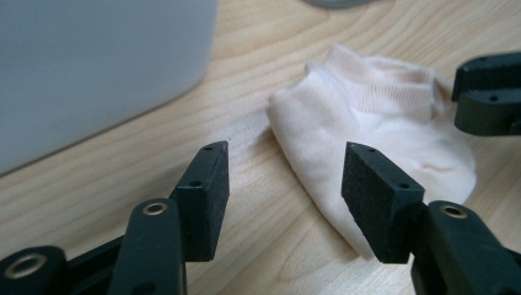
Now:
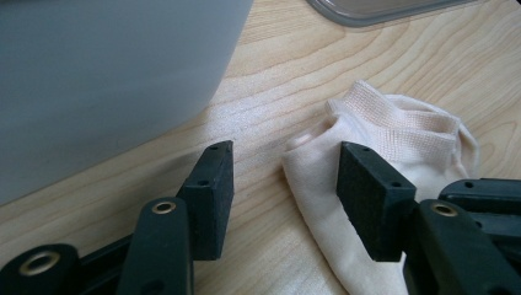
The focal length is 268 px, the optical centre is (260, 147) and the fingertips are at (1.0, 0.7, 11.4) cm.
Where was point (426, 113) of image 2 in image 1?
[403, 69]
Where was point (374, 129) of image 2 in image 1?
[353, 86]
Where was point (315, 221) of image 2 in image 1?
[308, 179]
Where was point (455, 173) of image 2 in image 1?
[439, 124]
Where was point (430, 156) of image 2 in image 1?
[410, 107]
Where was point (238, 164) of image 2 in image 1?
[231, 128]
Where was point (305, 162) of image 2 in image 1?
[287, 111]
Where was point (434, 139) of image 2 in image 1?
[410, 90]
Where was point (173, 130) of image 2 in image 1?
[173, 103]
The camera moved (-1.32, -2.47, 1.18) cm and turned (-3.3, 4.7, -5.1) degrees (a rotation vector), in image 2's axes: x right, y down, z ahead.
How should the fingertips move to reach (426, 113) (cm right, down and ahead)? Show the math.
In image 1: (403, 69)
Lens distortion: small
With the camera's turn undone = (403, 69) rotated by (3.3, -4.7, 5.1) degrees = (385, 67)
Disparity in y = 67 - 113 = -46 px
Pixels from centre = 67 - 147 = -80 px
Depth = (focal length * move down - pixels from centre * move ahead) / disparity = (268 * (-2.47) - (-80) * 1.18) / (-46) = (-661.96 - (-94.4)) / (-46) = -567.56 / (-46) = 12.3 cm
Right of the camera = (x - centre x) * depth / focal length = (426 - 260) * 12.3 / 268 = 7.6 cm
Down from the camera = (y - centre y) * depth / focal length = (113 - 147) * 12.3 / 268 = -1.6 cm
From the fingertips = (right, down, depth) - fingertips = (7.6, -1.6, 12.3) - (1.0, 0.7, 11.4) = (6.6, -2.3, 0.9) cm
Between the fingers? no
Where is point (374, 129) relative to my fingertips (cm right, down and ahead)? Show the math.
In image 1: (353, 86)
Lens distortion: small
With the camera's turn undone = (353, 86) rotated by (3.3, -4.7, 5.1) degrees = (336, 79)
Disparity in y = 79 - 129 = -50 px
Pixels from centre = 79 - 147 = -68 px
Depth = (focal length * move down - pixels from centre * move ahead) / disparity = (268 * (-2.47) - (-68) * 1.18) / (-50) = (-661.96 - (-80.24)) / (-50) = -581.72 / (-50) = 11.6 cm
Right of the camera = (x - centre x) * depth / focal length = (374 - 260) * 11.6 / 268 = 4.9 cm
Down from the camera = (y - centre y) * depth / focal length = (129 - 147) * 11.6 / 268 = -0.8 cm
From the fingertips = (right, down, depth) - fingertips = (4.9, -0.8, 11.6) - (1.0, 0.7, 11.4) = (3.9, -1.5, 0.2) cm
Between the fingers? maybe
